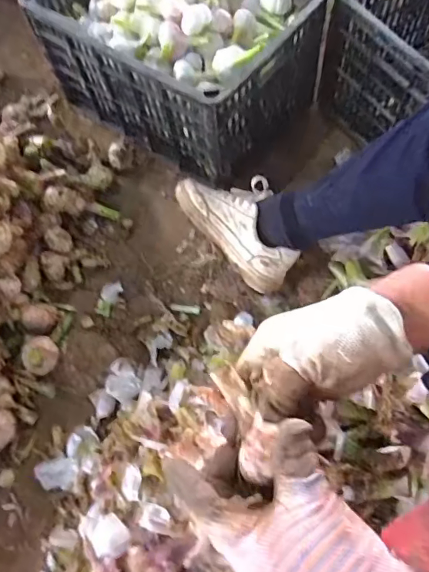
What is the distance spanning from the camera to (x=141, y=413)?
2.154ft

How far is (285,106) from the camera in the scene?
865 millimetres

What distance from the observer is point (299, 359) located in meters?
0.316

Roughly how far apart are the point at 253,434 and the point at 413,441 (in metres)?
0.395

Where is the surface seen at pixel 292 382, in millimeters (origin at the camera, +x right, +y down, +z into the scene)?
(52, 65, 315)

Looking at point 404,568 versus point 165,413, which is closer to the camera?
point 404,568

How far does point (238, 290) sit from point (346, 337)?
43.1 centimetres

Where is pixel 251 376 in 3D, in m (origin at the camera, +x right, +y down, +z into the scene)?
(0.026, 0.066, 0.336)

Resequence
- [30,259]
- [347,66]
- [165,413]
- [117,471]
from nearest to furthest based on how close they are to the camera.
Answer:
[117,471] → [165,413] → [30,259] → [347,66]

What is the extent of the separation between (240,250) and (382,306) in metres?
0.408

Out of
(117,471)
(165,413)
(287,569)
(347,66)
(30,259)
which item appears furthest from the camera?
(347,66)

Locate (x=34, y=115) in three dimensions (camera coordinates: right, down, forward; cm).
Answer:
(-36.9, -34.8, 95.1)

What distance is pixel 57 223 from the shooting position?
31.80 inches

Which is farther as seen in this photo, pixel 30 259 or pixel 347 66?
pixel 347 66

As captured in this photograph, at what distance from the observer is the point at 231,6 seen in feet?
2.589

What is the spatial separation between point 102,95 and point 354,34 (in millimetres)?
450

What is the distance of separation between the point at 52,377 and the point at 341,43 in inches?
28.59

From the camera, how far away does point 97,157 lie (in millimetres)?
876

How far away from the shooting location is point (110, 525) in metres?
0.537

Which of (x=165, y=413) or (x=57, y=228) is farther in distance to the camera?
(x=57, y=228)

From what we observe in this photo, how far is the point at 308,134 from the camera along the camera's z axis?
898 millimetres

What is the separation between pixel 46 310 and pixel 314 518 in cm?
59.0

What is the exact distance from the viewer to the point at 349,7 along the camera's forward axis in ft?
2.438
